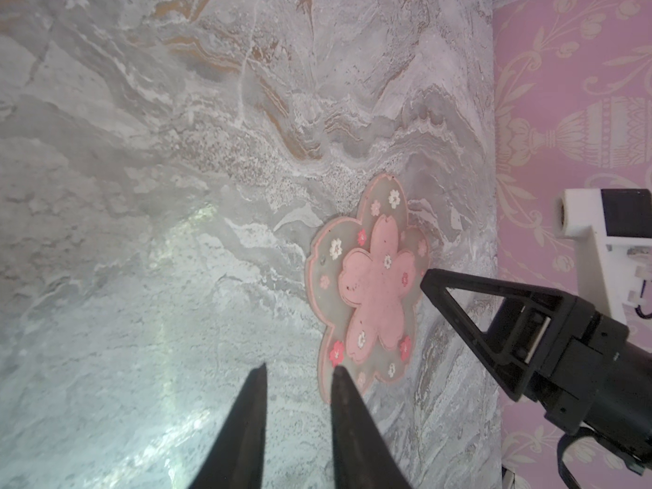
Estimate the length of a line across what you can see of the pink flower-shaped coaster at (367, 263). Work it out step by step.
True span: about 13.1 cm
Opposite edges: (359, 207), (382, 381)
Span in the image = sqrt((382 - 359)^2 + (381 - 207)^2) = 176 px
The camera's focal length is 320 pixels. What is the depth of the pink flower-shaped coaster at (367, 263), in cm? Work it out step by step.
Distance = focal length * true span / span in the image = 320 * 13.1 / 176 = 23.8 cm
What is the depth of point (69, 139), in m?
0.106
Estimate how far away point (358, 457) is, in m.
0.061
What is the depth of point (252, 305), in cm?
15.9
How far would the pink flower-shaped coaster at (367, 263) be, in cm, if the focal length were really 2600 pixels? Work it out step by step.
Distance = focal length * true span / span in the image = 2600 * 13.1 / 176 = 193.5 cm
